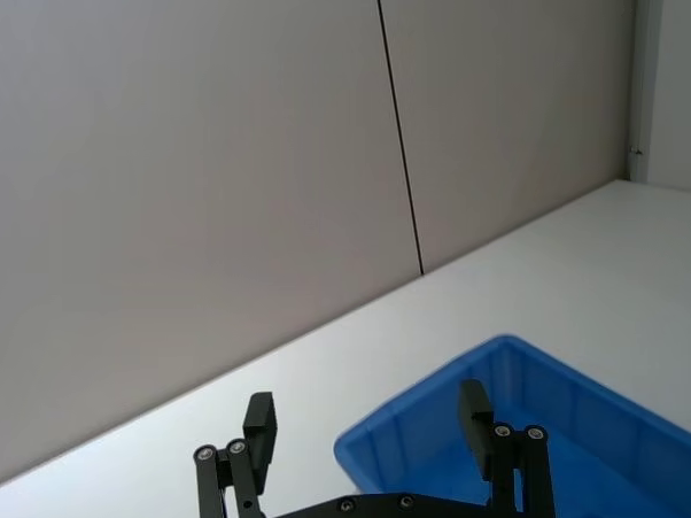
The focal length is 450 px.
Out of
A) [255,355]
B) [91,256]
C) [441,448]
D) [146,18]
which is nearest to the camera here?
[441,448]

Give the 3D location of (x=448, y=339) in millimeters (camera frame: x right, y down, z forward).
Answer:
(114, 89, 503)

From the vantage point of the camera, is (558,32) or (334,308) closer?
(334,308)

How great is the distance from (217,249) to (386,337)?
0.215 m

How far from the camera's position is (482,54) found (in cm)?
57.9

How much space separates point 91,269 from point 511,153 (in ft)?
1.841

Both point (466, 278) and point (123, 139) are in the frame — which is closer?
point (123, 139)

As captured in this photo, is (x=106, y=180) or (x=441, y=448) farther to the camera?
(x=106, y=180)

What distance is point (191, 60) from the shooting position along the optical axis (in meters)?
0.421

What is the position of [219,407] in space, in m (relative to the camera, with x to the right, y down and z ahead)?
(-0.133, 0.157, 0.482)

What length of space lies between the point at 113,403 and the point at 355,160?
0.382m

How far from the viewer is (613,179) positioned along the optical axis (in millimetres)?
790

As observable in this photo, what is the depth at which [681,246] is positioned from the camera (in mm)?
567

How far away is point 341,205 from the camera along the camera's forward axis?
21.56 inches

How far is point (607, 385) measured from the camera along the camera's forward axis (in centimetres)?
40.3

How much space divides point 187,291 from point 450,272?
34.7 cm

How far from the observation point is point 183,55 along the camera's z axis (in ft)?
1.366

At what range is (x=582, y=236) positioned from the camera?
64.2 centimetres

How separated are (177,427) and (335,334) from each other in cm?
20.1

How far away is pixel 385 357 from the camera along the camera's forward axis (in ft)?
1.638

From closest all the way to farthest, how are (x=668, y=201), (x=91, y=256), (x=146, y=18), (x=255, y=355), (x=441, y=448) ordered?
(x=441, y=448)
(x=146, y=18)
(x=91, y=256)
(x=255, y=355)
(x=668, y=201)

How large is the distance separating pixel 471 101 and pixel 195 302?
430 mm

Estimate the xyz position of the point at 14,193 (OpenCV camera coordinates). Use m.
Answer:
(-0.287, -0.057, 0.386)
